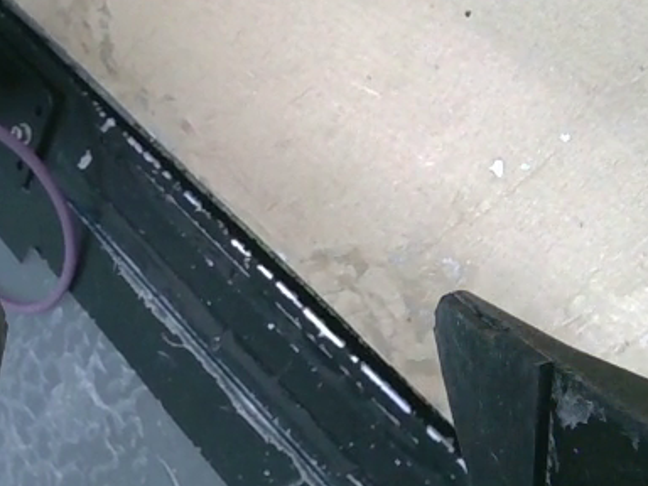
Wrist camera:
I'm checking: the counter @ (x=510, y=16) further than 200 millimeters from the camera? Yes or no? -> yes
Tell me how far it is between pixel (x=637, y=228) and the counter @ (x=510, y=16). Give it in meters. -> approx. 0.088 meters
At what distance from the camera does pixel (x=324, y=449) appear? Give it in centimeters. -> approx. 34.7 centimeters
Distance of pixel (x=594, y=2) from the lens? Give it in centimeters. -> approx. 26.0 centimeters
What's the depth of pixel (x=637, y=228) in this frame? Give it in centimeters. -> approx. 26.5 centimeters
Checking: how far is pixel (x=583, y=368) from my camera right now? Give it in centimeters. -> approx. 10.7 centimeters
